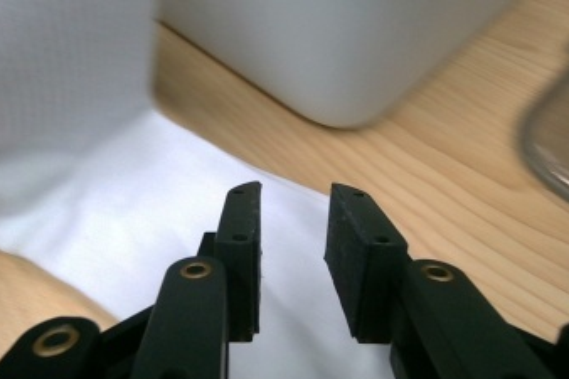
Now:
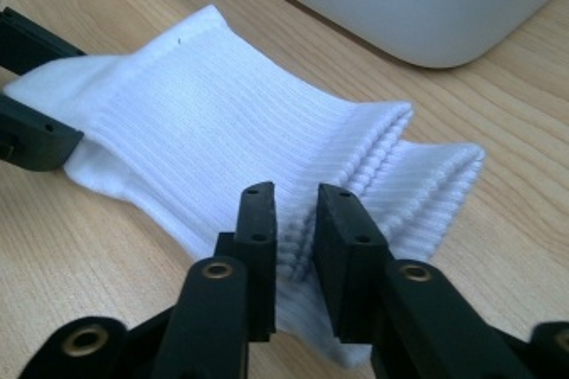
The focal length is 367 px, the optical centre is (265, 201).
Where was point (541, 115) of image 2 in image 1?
[432, 171]
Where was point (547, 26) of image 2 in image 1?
[441, 88]
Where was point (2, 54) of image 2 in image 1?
moved
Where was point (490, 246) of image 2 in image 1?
hidden
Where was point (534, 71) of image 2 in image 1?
[428, 130]
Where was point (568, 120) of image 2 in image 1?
[454, 176]
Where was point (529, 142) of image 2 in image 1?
[420, 197]
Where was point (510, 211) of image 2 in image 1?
hidden
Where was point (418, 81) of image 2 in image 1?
[327, 139]
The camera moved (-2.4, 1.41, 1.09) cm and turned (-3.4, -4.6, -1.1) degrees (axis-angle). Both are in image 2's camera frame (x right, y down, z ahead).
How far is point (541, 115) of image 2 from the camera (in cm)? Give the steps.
In image 1: (432, 171)
Lens distortion: small
With the camera's turn undone = (432, 171) rotated by (3.4, 4.6, 1.1) degrees = (471, 151)
Shift in x = 471 - 541 = -70 px
Pixels from centre = 471 - 265 = 206 px
Depth = (focal length × move right - pixels from centre × move ahead) / shift = (367 × (-2.4) - 206 × 1.09) / (-70) = (-880.8 - 224.54) / (-70) = -1105.34 / (-70) = 15.8 cm
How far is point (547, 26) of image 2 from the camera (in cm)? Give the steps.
In image 1: (441, 88)
Lens distortion: small
With the camera's turn undone = (441, 88) rotated by (3.4, 4.6, 1.1) degrees = (486, 62)
Shift in x = 486 - 547 = -61 px
Pixels from centre = 486 - 265 = 221 px
Depth = (focal length × move right - pixels from centre × move ahead) / shift = (367 × (-2.4) - 221 × 1.09) / (-61) = (-880.8 - 240.89) / (-61) = -1121.69 / (-61) = 18.4 cm
